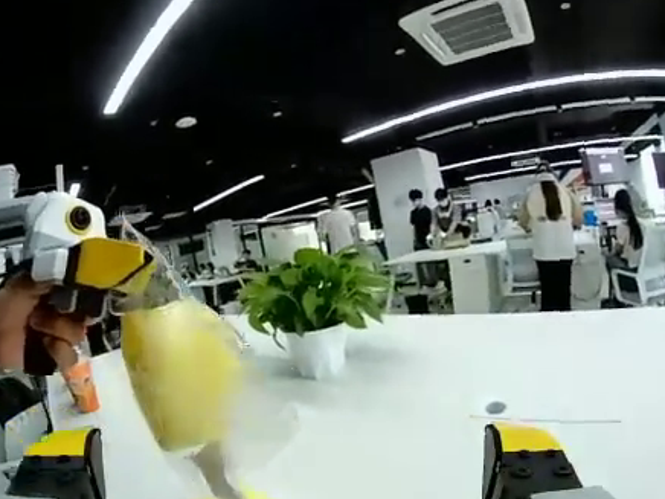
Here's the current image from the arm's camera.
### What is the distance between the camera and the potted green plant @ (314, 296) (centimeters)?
68.3 centimeters.

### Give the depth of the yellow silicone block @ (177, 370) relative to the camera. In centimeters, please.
11.2 centimeters.

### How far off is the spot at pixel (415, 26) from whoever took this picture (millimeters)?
1800 millimeters.

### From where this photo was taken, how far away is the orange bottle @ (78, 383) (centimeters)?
60.7 centimeters.

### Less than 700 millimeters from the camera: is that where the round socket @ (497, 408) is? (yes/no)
Yes.

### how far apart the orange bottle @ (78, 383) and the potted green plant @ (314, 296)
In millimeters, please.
691 millimeters.

